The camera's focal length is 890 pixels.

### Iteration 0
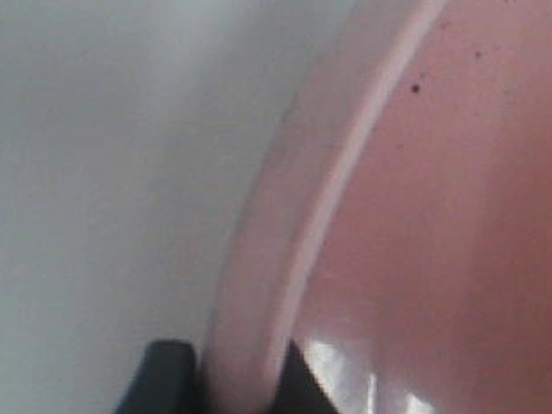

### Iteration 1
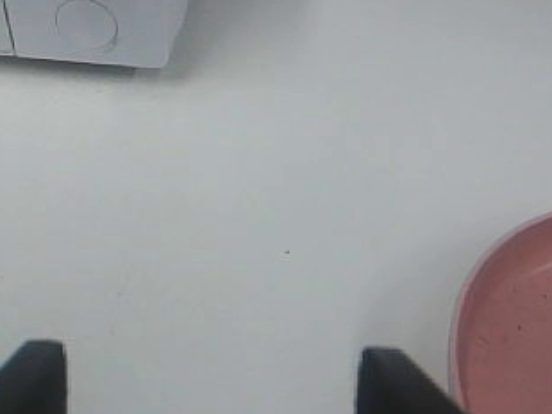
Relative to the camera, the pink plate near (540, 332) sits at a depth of 42.0 cm.
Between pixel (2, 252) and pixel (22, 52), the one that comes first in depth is pixel (2, 252).
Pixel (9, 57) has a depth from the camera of 53.4 cm.
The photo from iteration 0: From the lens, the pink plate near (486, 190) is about 14.9 cm away.
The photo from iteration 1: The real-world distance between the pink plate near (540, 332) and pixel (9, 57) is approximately 33.8 cm.
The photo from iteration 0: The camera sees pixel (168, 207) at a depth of 21.3 cm.
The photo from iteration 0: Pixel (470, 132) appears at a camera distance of 14.4 cm.
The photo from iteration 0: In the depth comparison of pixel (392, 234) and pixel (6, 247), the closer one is pixel (392, 234).
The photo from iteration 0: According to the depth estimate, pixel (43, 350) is 19.9 cm from the camera.
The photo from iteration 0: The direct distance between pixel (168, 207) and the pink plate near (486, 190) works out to 8.8 cm.
